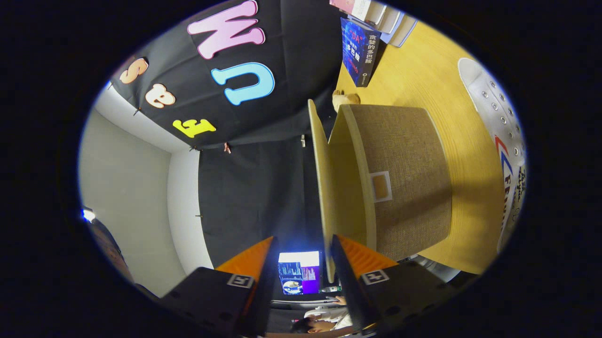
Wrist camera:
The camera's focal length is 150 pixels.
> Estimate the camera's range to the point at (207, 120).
92.6 centimetres
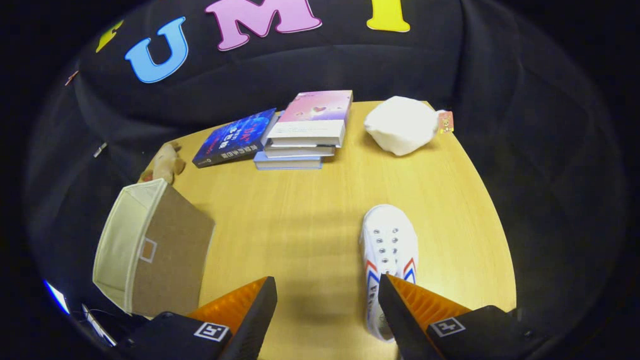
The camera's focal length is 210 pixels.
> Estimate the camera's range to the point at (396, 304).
9.4 centimetres
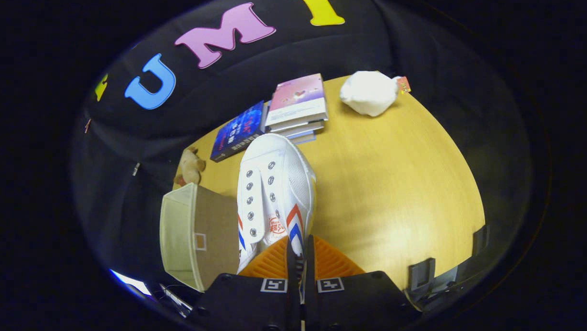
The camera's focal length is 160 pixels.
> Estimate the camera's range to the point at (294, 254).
10.5 centimetres
